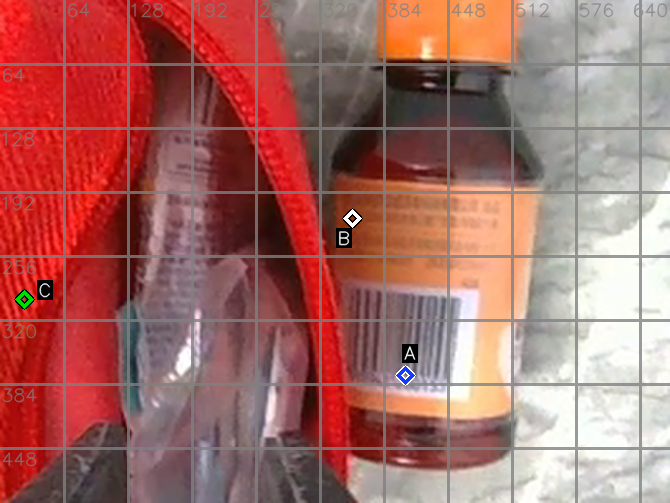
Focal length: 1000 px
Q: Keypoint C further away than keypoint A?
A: no
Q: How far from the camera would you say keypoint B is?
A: roughly 205 mm
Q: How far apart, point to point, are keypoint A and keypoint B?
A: roughly 34 mm
